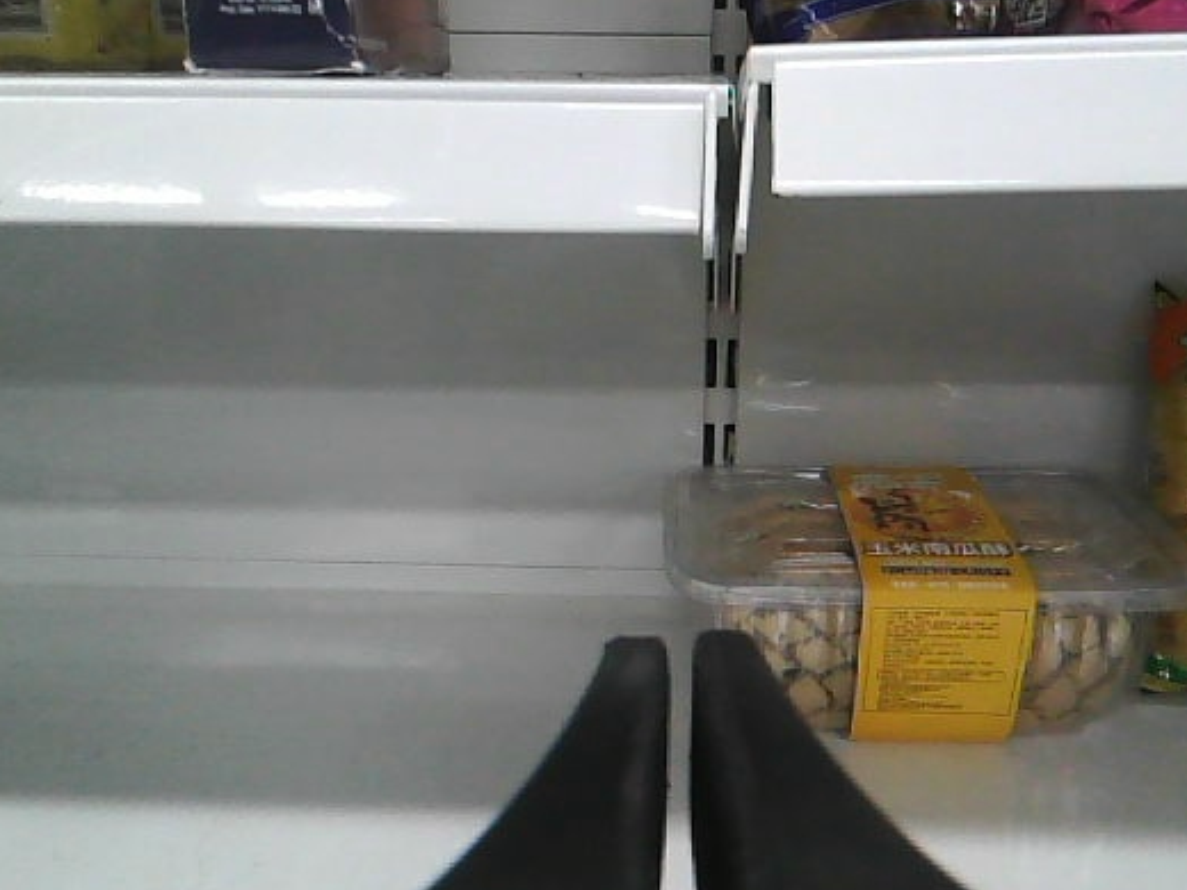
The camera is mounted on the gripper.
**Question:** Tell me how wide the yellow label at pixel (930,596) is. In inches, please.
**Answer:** 2.9 in

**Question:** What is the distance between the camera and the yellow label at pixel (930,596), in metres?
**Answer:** It's roughly 0.486 m from the lens.

